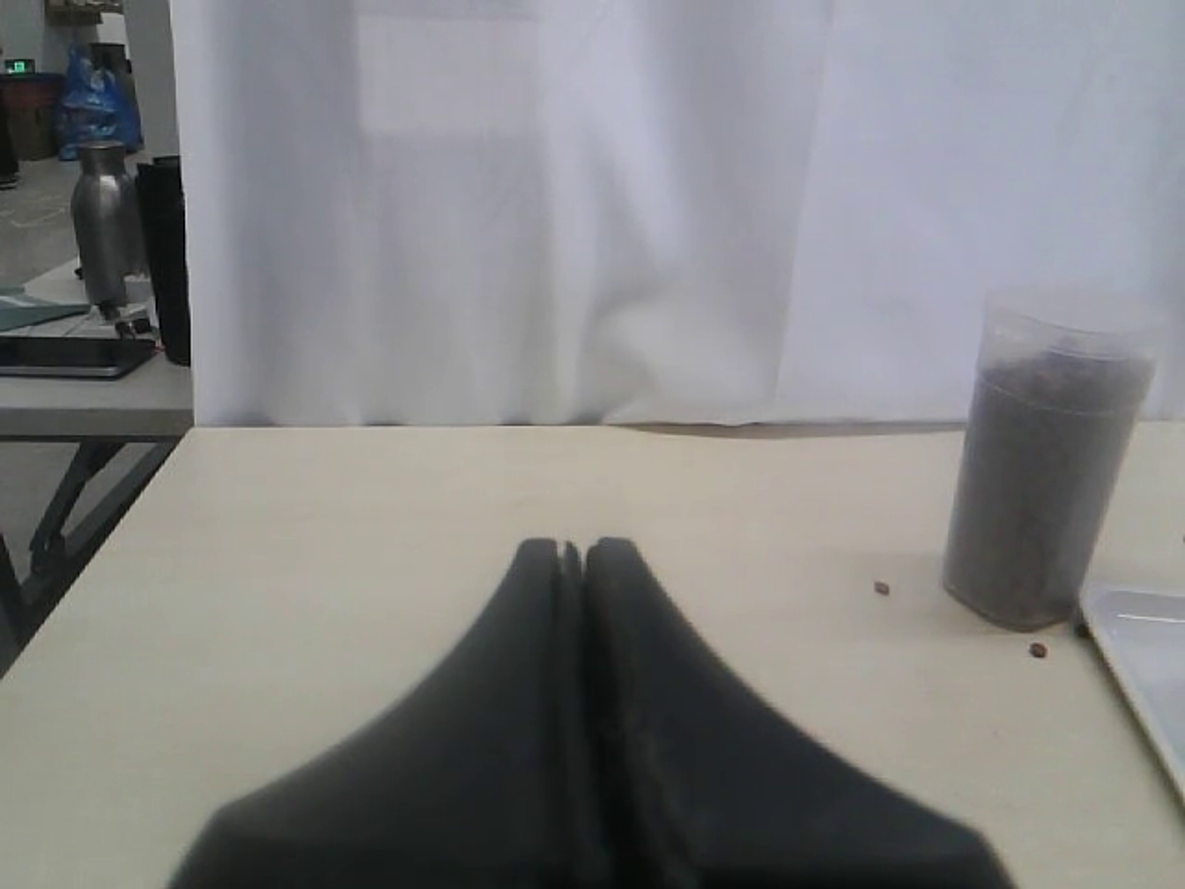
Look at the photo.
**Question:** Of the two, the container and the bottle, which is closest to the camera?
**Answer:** the container

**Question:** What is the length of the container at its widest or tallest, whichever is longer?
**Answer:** 18.7 cm

